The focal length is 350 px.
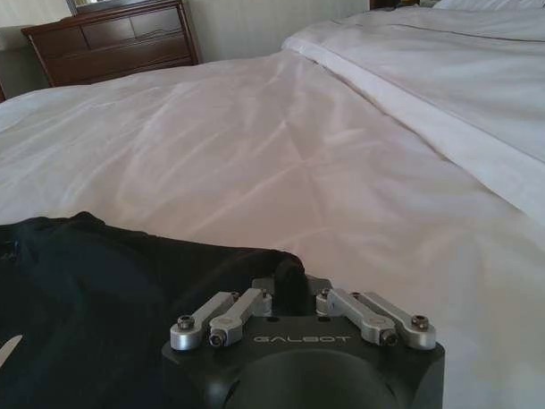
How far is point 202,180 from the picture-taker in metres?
0.445

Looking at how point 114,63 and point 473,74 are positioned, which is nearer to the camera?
point 473,74

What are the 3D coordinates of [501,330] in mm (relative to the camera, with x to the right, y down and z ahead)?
(133, 73, 201)

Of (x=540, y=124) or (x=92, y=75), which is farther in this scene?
(x=92, y=75)

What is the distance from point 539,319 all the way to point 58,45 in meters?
3.167

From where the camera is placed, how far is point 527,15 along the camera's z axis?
56.1cm

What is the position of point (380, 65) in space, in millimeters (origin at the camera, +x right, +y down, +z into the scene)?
(176, -227, 572)

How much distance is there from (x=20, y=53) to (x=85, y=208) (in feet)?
9.420

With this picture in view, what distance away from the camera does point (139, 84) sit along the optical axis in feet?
3.518

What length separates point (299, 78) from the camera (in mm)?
793

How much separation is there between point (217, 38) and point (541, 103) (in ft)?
10.432

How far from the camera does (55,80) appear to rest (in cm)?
266.1

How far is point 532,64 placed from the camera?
1.238ft

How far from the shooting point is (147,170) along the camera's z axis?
49.9 centimetres

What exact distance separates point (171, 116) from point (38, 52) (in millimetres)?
2600

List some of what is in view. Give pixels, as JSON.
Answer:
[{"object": "black fabric", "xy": [99, 293]}]

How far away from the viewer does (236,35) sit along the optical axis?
121.91 inches

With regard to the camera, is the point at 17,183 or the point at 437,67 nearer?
the point at 437,67
